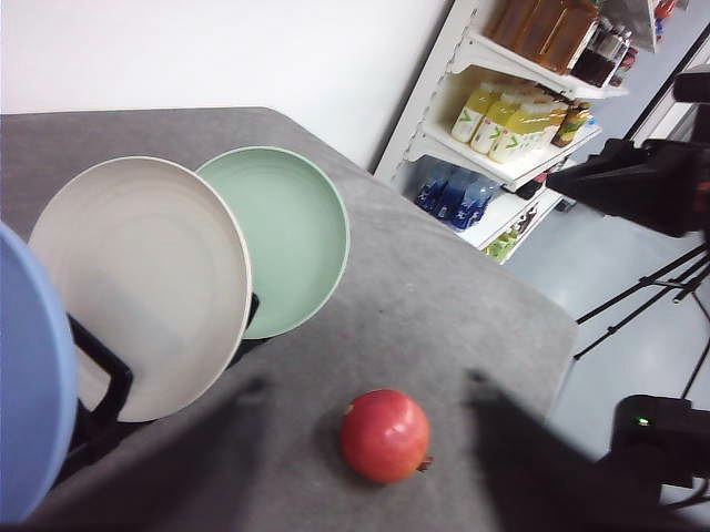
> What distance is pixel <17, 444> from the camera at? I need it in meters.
Looks like 0.277 m.
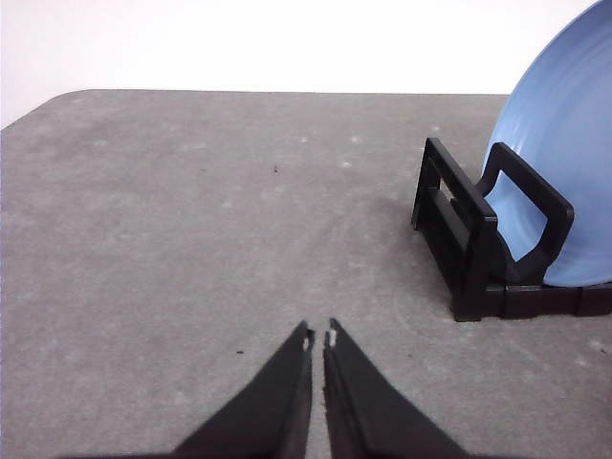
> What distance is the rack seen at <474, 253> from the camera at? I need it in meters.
Looks like 0.254 m.
